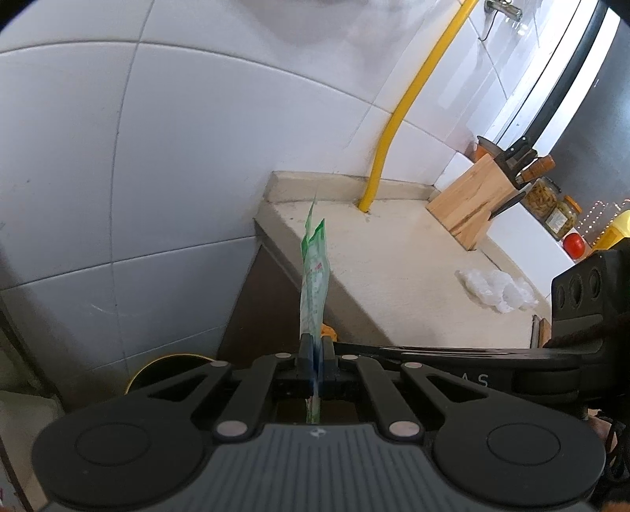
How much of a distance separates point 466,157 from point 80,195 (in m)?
0.85

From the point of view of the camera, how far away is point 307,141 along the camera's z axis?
369 mm

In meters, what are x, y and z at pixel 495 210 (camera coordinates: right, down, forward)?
(0.421, -0.138, 0.596)

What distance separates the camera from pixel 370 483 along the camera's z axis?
0.04m

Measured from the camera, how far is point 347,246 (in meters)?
0.39

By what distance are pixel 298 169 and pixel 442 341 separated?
29.9 cm

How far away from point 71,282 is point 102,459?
0.35 metres

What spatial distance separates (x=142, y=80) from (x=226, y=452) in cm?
27.7

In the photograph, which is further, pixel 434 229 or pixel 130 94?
pixel 434 229

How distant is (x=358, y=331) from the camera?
0.32 meters

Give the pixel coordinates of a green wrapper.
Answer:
[314, 275]

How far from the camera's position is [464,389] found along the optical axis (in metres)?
0.07

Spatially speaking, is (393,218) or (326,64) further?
(393,218)

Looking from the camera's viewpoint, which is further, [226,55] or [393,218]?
[393,218]

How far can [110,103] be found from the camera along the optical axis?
0.578 feet

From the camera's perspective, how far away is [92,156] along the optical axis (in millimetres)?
200

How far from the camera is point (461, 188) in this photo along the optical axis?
0.64 meters

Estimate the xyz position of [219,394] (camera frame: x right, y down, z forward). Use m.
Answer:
(-0.029, 0.037, 0.078)
